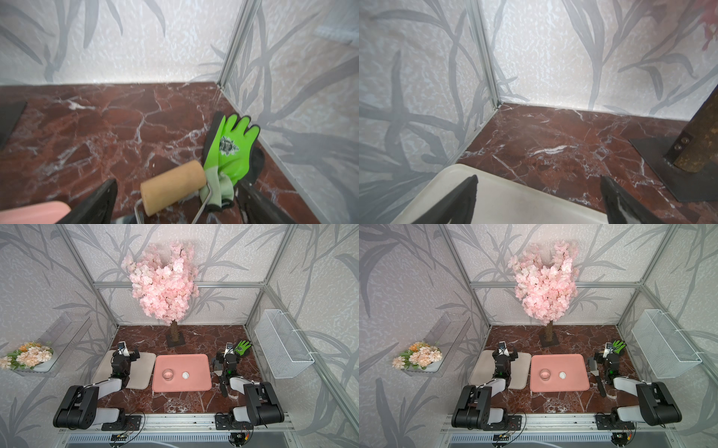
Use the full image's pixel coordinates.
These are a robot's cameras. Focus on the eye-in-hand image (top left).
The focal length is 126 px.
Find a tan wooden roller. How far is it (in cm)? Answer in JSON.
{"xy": [173, 186], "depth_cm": 17.8}
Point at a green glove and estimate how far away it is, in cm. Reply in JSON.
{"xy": [231, 147], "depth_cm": 25.6}
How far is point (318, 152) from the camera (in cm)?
24.8
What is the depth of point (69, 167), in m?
0.218
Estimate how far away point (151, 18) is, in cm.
35.9
